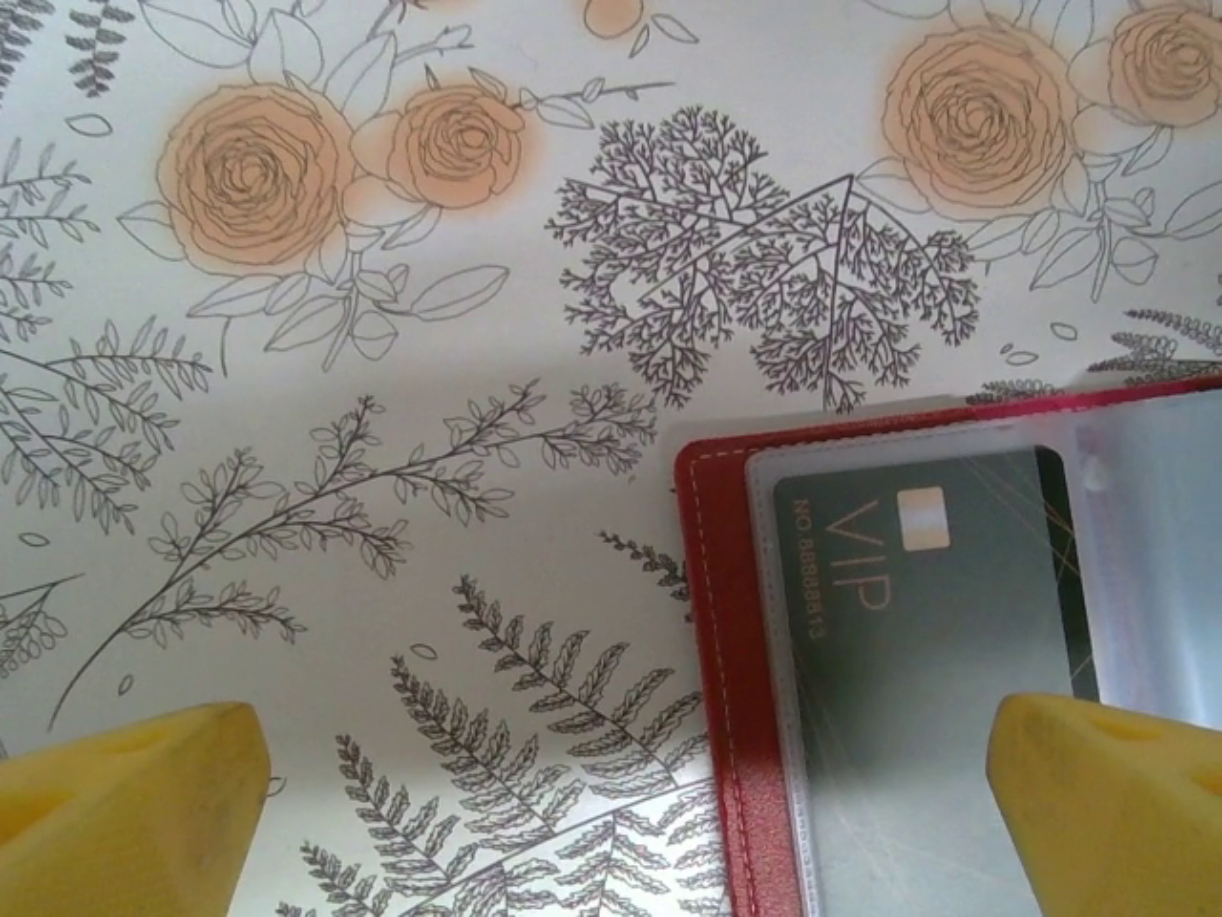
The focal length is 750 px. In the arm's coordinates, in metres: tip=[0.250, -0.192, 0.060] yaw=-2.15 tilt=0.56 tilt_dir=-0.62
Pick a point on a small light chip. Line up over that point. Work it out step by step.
Small light chip: pixel (927, 516)
Where the gripper would land: (624, 666)
Error right in the image: about 0.054 m
Error up in the image: about 0.027 m
Image right, in the arm's axes = (cos(yaw), sin(yaw)) = (cos(-2.15), sin(-2.15)) = (-0.547, -0.837)
Image up, in the arm's axes = (-sin(yaw), cos(yaw)) = (0.837, -0.547)
Move = error right * image right + error up * image up = 0.054 * (-0.547, -0.837) + 0.027 * (0.837, -0.547) = (-0.007, -0.060) m
Goal = tip + move = (0.250, -0.192) + (-0.007, -0.060) = (0.243, -0.252) m
Distance to move = sqrt((-0.007)^2 + (-0.060)^2) = 0.060 m
Lined up before moving (within 0.02 m)? 0.060 >= 0.02, so no
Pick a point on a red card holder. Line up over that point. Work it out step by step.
Red card holder: pixel (722, 631)
Where the gripper would land: (624, 666)
Error right in the image: about 0.017 m
Error up in the image: about 0.007 m
Image right, in the arm's axes = (cos(yaw), sin(yaw)) = (cos(-2.15), sin(-2.15)) = (-0.547, -0.837)
Image up, in the arm's axes = (-sin(yaw), cos(yaw)) = (0.837, -0.547)
Move = error right * image right + error up * image up = 0.017 * (-0.547, -0.837) + 0.007 * (0.837, -0.547) = (-0.003, -0.018) m
Goal = tip + move = (0.250, -0.192) + (-0.003, -0.018) = (0.247, -0.210) m
Distance to move = sqrt((-0.003)^2 + (-0.018)^2) = 0.018 m
Lined up before moving (within 0.02 m)? 0.018 < 0.02, so yes
